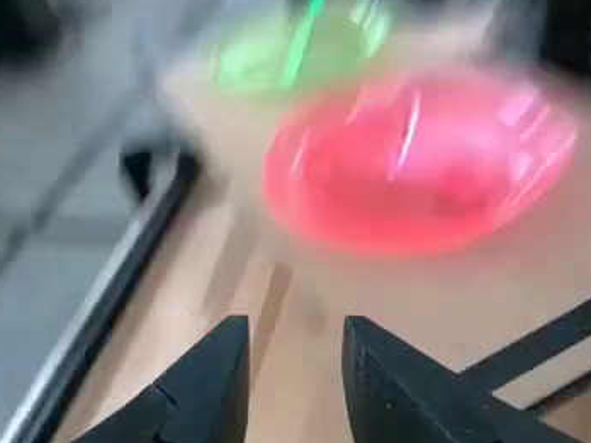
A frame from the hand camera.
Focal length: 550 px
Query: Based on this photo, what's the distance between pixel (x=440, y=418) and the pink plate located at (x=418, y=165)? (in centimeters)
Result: 25.9 centimeters
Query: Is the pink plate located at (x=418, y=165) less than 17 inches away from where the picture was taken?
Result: Yes
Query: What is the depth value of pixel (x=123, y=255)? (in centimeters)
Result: 51.2 centimeters
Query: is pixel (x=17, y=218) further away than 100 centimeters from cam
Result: Yes
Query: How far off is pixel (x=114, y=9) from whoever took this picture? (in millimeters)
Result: 3560 millimeters
